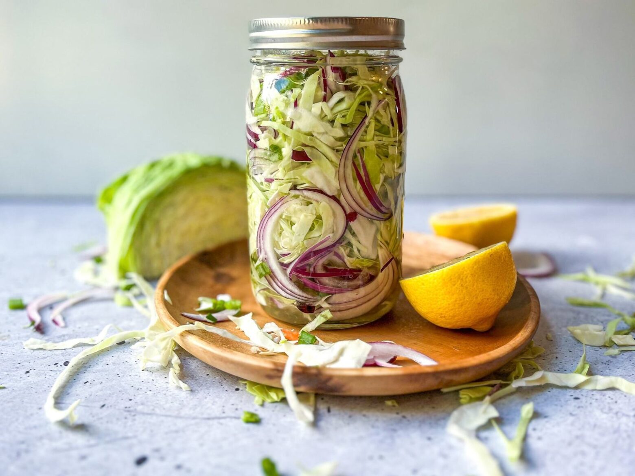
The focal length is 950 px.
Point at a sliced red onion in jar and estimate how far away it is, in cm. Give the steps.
Pixel: (350, 173)
Edge pixels: (359, 213), (364, 116)
Size in the image = √((364 - 359)² + (213 - 116)²) = 97 px
Real size ≈ 5.3 cm
Depth = focal length · real size / size in the image = 950 · 5.3 / 97 = 51.9 cm
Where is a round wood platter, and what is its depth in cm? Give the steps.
Pixel: (396, 327)
Edge pixels: (158, 311), (526, 343)
Size in the image = √((526 - 158)² + (343 - 311)²) = 369 px
Real size ≈ 21.3 cm
Depth = focal length · real size / size in the image = 950 · 21.3 / 369 = 54.8 cm
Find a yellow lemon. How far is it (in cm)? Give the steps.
Pixel: (464, 289)
Edge pixels: (413, 306), (515, 271)
Size in the image = √((515 - 413)² + (306 - 271)²) = 108 px
Real size ≈ 6.0 cm
Depth = focal length · real size / size in the image = 950 · 6.0 / 108 = 52.8 cm
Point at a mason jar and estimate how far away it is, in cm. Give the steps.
Pixel: (327, 167)
Edge pixels: (324, 327), (327, 17)
Size in the image = √((327 - 324)² + (327 - 17)²) = 310 px
Real size ≈ 17.4 cm
Depth = focal length · real size / size in the image = 950 · 17.4 / 310 = 53.3 cm
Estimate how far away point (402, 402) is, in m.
0.496
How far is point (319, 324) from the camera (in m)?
0.545
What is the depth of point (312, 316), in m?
0.554
